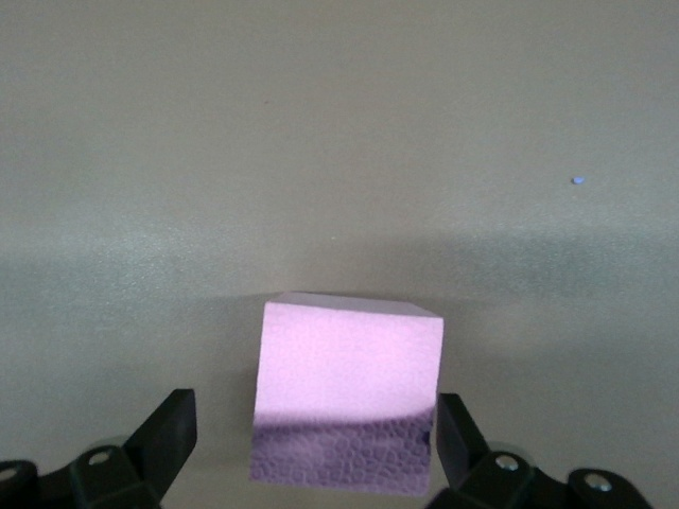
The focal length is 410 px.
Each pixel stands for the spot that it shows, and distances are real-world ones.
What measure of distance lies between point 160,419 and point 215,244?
0.319ft

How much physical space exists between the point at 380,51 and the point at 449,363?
15.5cm

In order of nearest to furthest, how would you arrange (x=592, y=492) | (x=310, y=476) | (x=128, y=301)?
(x=592, y=492)
(x=310, y=476)
(x=128, y=301)

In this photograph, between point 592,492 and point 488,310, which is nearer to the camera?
point 592,492

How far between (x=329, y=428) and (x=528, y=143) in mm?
161

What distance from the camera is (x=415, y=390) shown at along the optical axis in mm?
136

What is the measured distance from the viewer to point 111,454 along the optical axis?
95mm

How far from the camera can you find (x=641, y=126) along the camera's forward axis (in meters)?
0.200

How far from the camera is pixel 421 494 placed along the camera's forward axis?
0.444 feet

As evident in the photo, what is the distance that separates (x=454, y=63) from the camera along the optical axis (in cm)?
20.0

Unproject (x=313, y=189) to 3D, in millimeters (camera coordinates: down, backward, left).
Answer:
(-34, -198, 14)

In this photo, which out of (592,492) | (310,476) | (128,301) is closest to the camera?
(592,492)

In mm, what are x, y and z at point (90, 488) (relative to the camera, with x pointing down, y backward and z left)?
(47, -84, 52)

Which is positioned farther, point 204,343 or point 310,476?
point 204,343

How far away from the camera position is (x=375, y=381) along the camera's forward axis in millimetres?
136

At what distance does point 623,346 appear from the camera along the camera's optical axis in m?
0.199

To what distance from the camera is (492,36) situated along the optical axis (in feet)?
0.655

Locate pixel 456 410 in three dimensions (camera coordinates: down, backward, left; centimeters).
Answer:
(4.7, -12.6, -3.5)

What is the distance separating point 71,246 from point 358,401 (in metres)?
0.159

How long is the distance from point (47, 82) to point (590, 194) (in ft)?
0.887

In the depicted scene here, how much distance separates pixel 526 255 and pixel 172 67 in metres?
0.195

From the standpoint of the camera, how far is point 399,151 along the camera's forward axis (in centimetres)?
19.9
